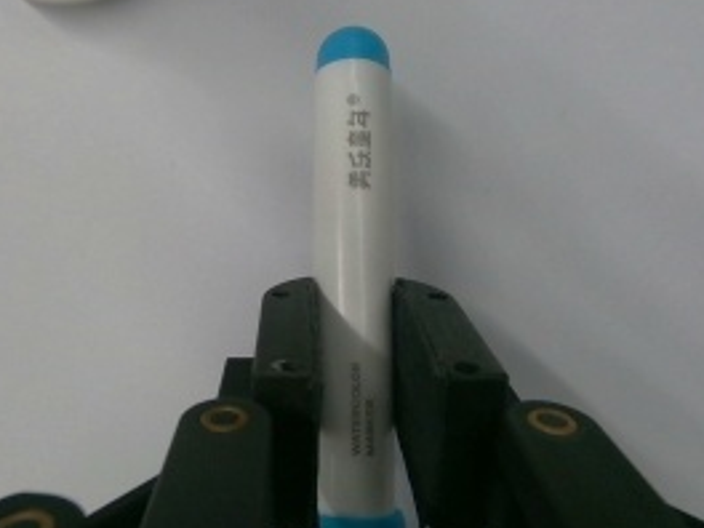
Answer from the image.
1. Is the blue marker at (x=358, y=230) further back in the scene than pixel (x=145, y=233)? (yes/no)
no
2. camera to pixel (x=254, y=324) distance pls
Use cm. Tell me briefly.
13.6 cm from the camera.
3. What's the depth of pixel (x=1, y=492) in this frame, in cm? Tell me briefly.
Close to 12.8 cm.
